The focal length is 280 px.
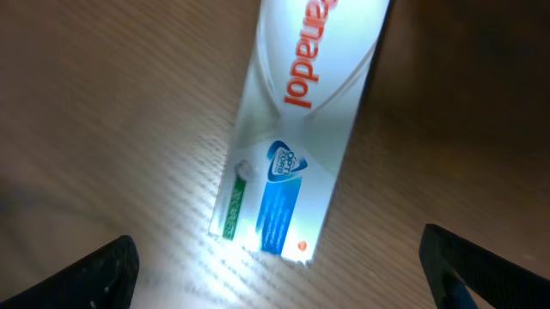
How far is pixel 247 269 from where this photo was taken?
157 mm

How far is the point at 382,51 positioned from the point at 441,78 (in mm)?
30

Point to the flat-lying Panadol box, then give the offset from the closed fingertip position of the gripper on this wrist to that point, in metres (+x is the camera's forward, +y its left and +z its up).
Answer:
(300, 129), offset (0.019, -0.012, 0.045)

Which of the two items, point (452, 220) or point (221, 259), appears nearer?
point (452, 220)

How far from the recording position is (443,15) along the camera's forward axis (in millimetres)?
126

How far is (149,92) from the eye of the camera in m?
0.149

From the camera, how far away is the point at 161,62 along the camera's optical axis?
0.146 meters

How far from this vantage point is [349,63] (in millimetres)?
108

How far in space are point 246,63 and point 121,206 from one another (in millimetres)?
109

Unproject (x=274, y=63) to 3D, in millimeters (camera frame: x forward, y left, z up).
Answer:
(111, -1, 36)

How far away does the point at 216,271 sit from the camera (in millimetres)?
160

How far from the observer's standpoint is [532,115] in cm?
12.6

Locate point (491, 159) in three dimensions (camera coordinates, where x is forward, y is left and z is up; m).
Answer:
(0.131, -0.104, -0.003)

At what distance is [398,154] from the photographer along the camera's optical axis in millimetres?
137

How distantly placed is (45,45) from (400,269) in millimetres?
228

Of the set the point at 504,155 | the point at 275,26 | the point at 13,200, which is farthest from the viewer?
the point at 13,200

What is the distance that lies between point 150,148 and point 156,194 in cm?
2.6

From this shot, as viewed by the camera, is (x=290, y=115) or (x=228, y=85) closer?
(x=290, y=115)
